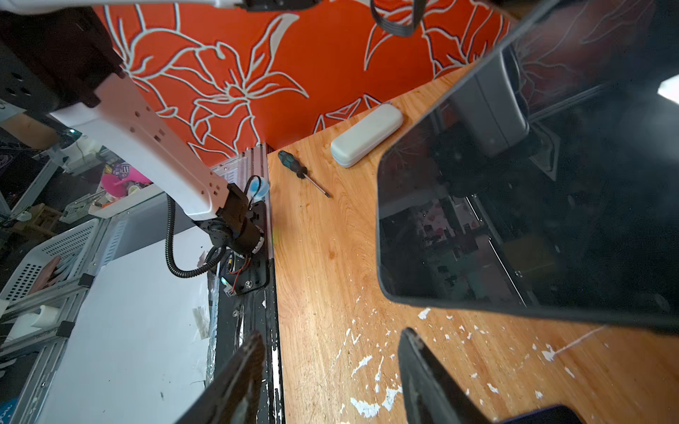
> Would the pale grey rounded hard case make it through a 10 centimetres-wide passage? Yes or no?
Yes.
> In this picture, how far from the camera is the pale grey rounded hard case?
52.4 centimetres.
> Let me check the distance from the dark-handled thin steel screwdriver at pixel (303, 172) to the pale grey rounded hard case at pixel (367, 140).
16.4 centimetres.
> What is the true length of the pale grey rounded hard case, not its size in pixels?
18.2 centimetres.
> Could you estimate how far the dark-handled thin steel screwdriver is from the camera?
56.7 centimetres.
